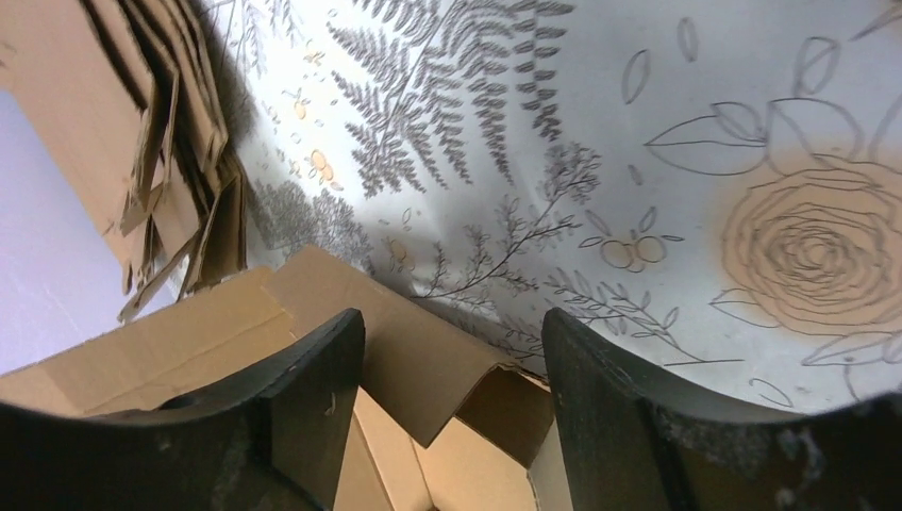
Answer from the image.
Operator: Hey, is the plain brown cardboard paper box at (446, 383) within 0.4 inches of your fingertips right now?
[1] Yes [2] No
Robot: 2
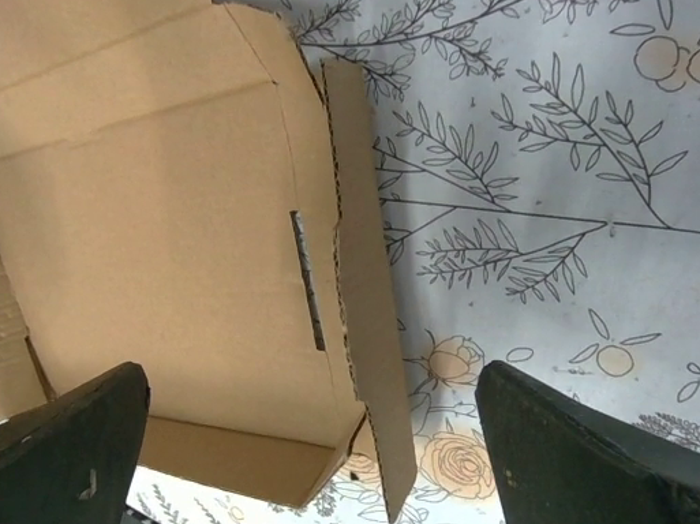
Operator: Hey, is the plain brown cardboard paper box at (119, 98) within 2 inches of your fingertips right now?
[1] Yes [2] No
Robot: 2
